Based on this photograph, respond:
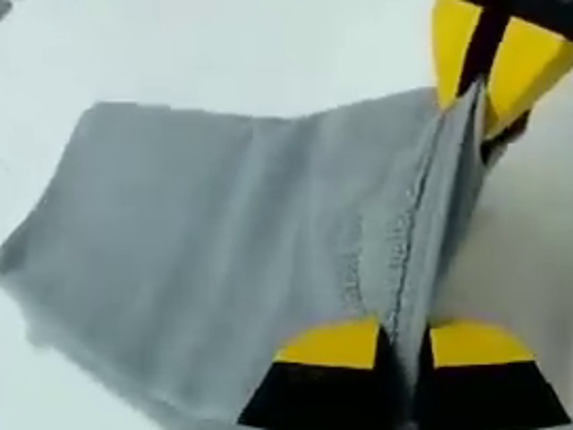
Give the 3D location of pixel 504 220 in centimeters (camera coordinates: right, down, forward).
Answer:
(10.6, 0.5, 20.2)

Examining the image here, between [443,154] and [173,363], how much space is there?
0.565 feet

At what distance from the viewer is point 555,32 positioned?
0.111 meters

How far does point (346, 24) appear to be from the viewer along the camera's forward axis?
13.02 inches

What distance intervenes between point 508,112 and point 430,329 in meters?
0.081

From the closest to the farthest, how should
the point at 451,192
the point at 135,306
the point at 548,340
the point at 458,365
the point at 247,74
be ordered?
the point at 458,365
the point at 451,192
the point at 548,340
the point at 135,306
the point at 247,74

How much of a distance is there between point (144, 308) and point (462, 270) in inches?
6.83

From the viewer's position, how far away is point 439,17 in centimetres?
14.3

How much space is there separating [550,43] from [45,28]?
0.769m

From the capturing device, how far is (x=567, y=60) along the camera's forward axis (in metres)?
0.114

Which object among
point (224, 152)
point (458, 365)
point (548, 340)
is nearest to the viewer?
point (458, 365)

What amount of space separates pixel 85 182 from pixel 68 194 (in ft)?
0.061

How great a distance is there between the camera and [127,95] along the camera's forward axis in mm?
396

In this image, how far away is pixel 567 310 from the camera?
0.550ft

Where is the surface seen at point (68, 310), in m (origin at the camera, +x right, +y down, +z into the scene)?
(-0.146, 0.068, 0.265)

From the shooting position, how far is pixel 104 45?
483 millimetres

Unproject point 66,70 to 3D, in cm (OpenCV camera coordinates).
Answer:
(-28.8, -15.5, 49.3)

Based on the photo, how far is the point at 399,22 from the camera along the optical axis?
30.8cm

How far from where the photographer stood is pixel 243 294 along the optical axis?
0.226 meters

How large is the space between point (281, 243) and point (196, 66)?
0.218m

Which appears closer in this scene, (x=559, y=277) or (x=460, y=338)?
(x=460, y=338)

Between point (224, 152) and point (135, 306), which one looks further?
point (224, 152)

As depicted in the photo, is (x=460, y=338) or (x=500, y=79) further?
(x=500, y=79)
